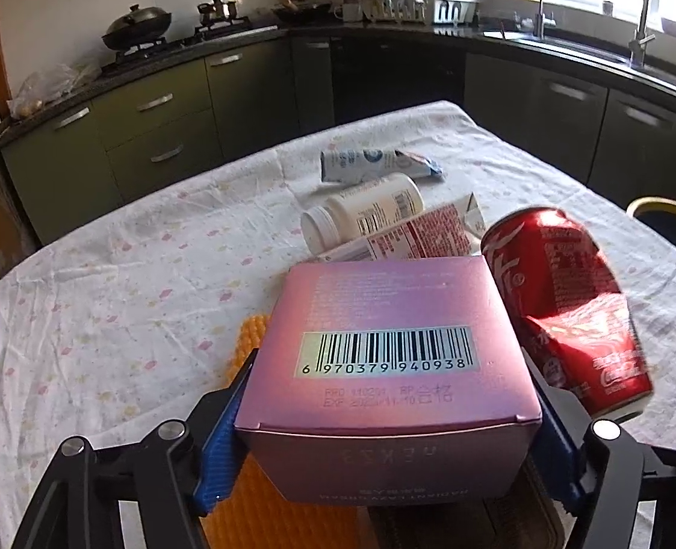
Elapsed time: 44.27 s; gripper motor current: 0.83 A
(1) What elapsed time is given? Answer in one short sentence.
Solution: The elapsed time is 44.27 s.
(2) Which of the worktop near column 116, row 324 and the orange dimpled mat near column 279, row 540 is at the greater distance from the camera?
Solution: the worktop
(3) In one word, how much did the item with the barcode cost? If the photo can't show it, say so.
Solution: Unknown
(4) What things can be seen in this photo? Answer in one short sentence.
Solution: There is a pink box, a dented red can, a white bottle, a crumpled tube, a red-and-white package, an orange textured item, a cloth-covered table and kitchen cabinets.
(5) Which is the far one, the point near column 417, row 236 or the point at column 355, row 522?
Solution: the point near column 417, row 236
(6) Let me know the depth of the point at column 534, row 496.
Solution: 4.4 inches
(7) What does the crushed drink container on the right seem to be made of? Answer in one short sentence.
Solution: It seems to be made of thin metal.
